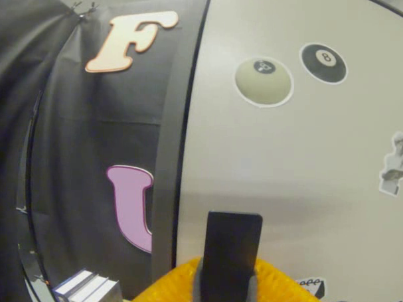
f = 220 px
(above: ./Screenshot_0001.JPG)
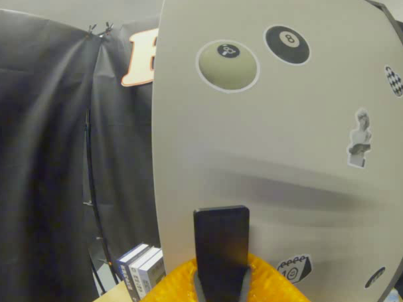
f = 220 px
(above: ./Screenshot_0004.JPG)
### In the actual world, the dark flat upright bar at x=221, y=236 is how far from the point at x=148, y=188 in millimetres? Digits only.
710

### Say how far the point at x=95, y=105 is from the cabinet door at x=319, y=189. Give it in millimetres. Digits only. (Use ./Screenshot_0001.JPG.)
654

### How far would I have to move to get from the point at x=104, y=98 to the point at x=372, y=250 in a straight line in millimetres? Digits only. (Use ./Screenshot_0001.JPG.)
714

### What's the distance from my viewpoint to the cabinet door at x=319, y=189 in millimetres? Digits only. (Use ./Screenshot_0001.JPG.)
133

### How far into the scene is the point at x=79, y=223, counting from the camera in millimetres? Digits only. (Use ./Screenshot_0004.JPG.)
775

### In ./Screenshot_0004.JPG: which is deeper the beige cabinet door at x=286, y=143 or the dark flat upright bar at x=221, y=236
beige cabinet door

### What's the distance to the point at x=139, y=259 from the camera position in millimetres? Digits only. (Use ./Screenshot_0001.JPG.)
541

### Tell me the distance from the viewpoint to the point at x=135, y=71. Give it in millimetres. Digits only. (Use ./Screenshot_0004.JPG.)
797

